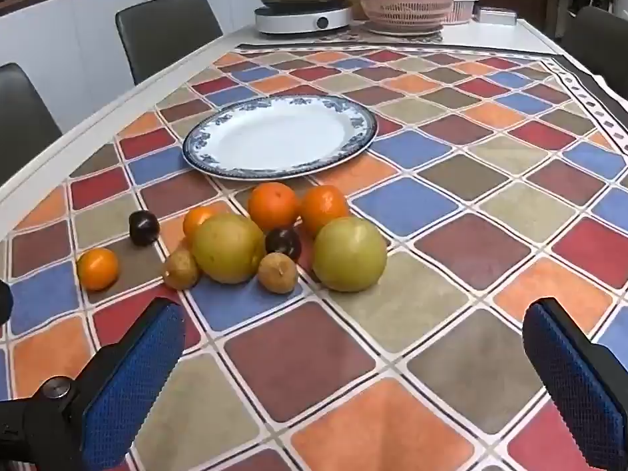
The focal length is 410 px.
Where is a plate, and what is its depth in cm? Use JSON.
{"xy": [280, 136], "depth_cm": 46.0}
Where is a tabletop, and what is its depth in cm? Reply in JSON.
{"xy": [415, 320], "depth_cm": 24.1}
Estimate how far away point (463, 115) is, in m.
0.506
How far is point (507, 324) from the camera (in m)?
0.232
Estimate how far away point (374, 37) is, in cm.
89.4
